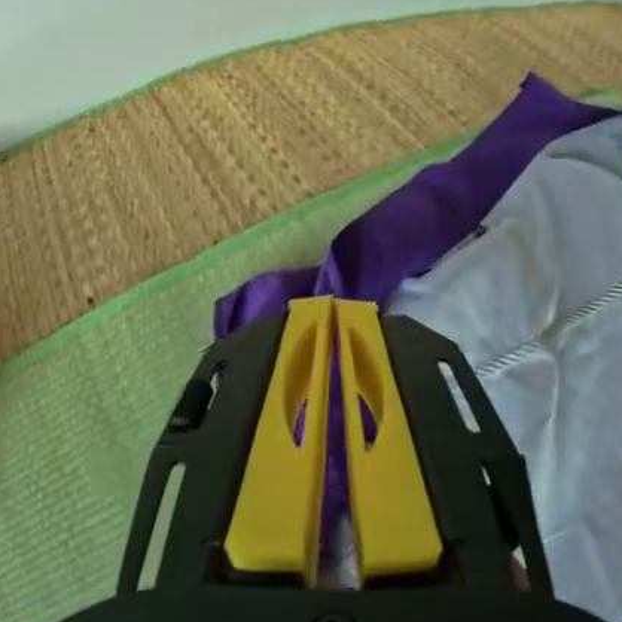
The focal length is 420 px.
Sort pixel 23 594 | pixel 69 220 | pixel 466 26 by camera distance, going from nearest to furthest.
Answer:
pixel 23 594 → pixel 69 220 → pixel 466 26

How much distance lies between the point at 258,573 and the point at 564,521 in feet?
0.967

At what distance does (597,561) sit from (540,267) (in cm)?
24.3

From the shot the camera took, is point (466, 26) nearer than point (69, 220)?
No

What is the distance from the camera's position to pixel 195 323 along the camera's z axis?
337 mm

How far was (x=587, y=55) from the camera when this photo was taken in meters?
0.578

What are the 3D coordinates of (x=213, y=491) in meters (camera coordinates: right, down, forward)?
(-0.018, 0.032, 0.071)

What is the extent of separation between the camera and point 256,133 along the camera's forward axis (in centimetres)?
44.0

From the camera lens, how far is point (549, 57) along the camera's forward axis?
559 mm

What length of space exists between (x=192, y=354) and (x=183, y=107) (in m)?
0.316

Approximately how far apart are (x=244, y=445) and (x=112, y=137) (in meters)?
0.484

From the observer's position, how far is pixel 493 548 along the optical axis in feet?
0.194

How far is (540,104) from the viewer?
1.466 feet

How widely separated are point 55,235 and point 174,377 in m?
0.209

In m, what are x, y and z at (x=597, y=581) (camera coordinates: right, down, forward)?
(0.208, 0.199, 0.225)

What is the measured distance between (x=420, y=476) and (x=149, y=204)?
15.58 inches

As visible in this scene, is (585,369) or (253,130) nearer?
(585,369)

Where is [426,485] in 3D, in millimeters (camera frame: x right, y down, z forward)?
(21, 32, 72)

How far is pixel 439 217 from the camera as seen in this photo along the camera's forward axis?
356mm

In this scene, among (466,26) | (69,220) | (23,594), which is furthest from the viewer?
(466,26)

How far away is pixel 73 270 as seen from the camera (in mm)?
363

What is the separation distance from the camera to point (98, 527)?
0.262 m
